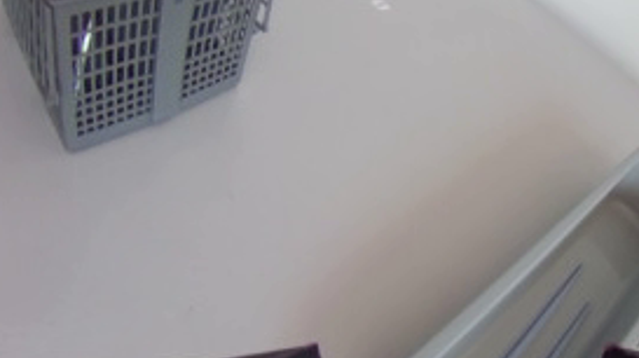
Which of these is closer to the viewer: the surface at [349, 174] or the surface at [457, 92]? The surface at [349, 174] is closest.
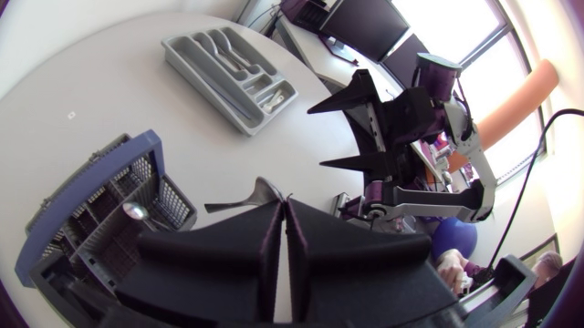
Which of these is closer to the viewer: the surface at [323, 272] or the surface at [378, 82]? The surface at [323, 272] is closest.
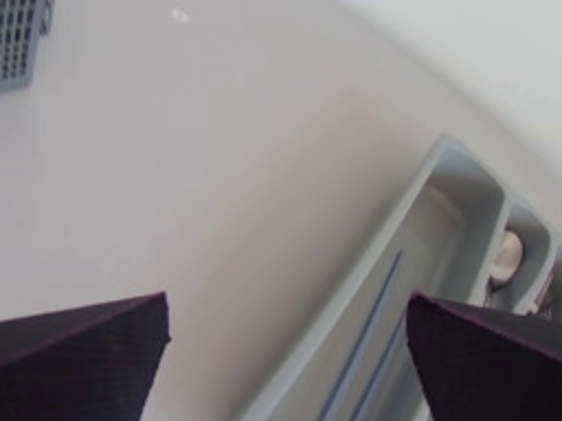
Which of these is closer to the viewer: the surface at [106, 384] or the surface at [220, 207]? The surface at [106, 384] is closest.
